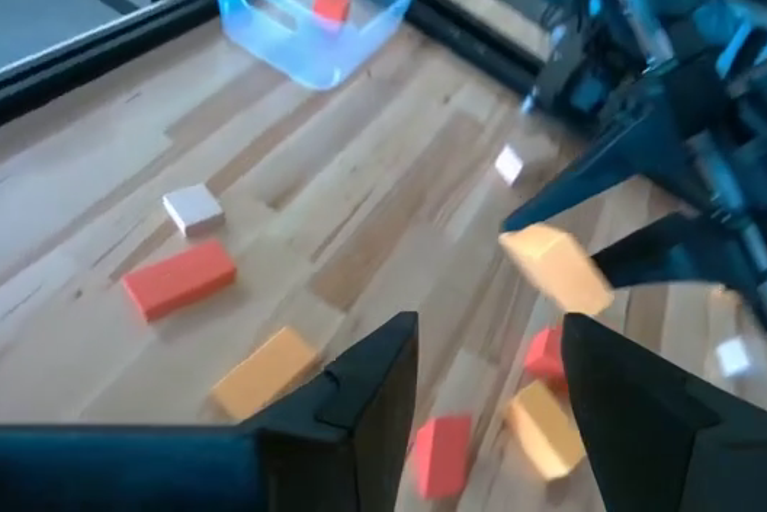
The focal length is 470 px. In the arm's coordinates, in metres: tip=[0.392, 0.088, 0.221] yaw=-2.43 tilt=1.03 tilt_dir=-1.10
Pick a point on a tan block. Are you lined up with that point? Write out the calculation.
Tan block: pixel (250, 387)
Going straight down, the gripper lands at: (333, 499)
Gap right in the picture: about -0.062 m
Gap up in the picture: about 0.056 m
Picture right, in the arm's axes = (cos(yaw), sin(yaw)) = (cos(-2.43), sin(-2.43)) = (-0.757, -0.653)
Picture up, in the arm's axes = (-sin(yaw), cos(yaw)) = (0.653, -0.757)
Move = gap right * picture right + gap up * picture up = -0.062 * (-0.757, -0.653) + 0.056 * (0.653, -0.757) = (0.084, -0.002) m
Target = tip + move = (0.392, 0.088) + (0.084, -0.002) = (0.476, 0.086) m
Length of the move = sqrt(0.084^2 + (-0.002)^2) = 0.084 m
Lined up (within 0.02 m)? 0.084 >= 0.02, so no
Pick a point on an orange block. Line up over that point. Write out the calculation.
Orange block: pixel (176, 281)
Going straight down, the gripper lands at: (333, 499)
Gap right in the picture: about -0.122 m
Gap up in the picture: about 0.117 m
Picture right, in the arm's axes = (cos(yaw), sin(yaw)) = (cos(-2.43), sin(-2.43)) = (-0.757, -0.653)
Picture up, in the arm's axes = (-sin(yaw), cos(yaw)) = (0.653, -0.757)
Move = gap right * picture right + gap up * picture up = -0.122 * (-0.757, -0.653) + 0.117 * (0.653, -0.757) = (0.169, -0.009) m
Target = tip + move = (0.392, 0.088) + (0.169, -0.009) = (0.561, 0.079) m
Length of the move = sqrt(0.169^2 + (-0.009)^2) = 0.169 m
Lined up before moving (within 0.02 m)? 0.169 >= 0.02, so no
